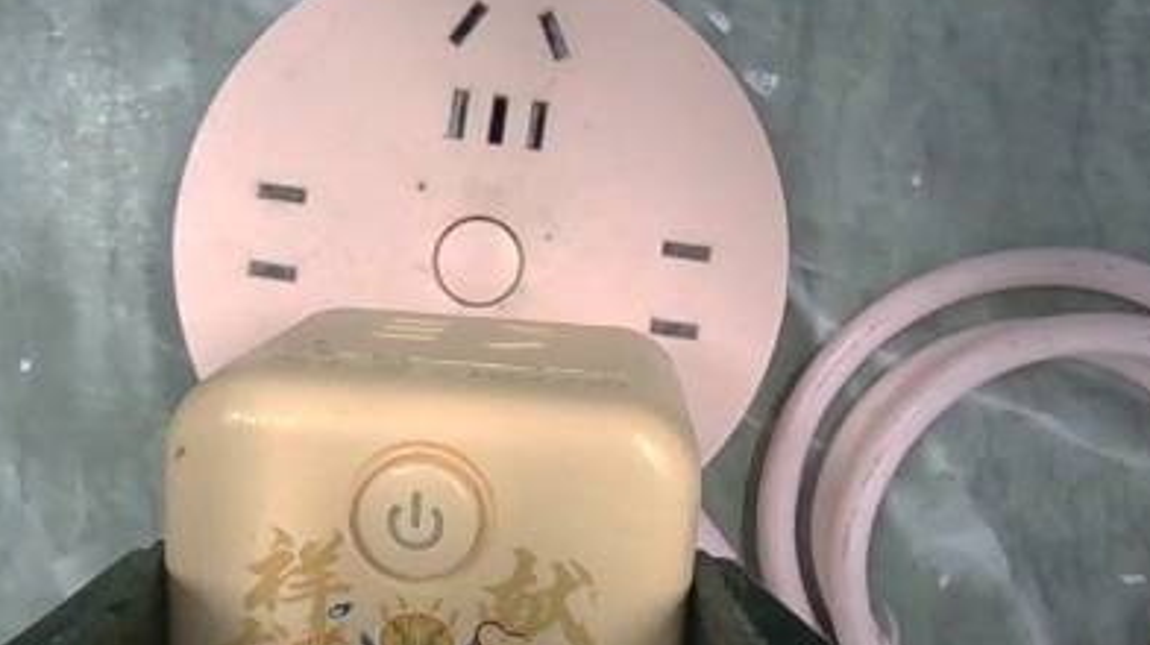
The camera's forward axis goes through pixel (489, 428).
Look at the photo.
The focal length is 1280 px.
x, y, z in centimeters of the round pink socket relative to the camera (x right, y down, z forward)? (-0.2, -4.5, 20.4)
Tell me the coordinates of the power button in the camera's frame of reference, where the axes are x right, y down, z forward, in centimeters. (-0.7, 0.8, 13.0)
